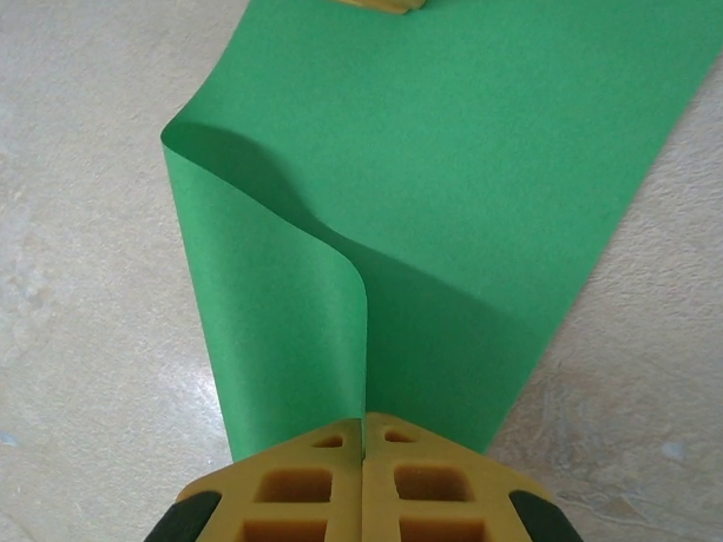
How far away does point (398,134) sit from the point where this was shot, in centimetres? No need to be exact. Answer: 10 cm, roughly.
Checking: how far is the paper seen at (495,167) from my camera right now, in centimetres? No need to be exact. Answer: Close to 9 cm.
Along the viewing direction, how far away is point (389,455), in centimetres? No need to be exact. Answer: Maybe 7 cm.
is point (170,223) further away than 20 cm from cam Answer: no
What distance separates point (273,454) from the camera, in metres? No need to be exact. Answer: Looks like 0.07 m.
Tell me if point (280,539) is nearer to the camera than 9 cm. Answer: yes
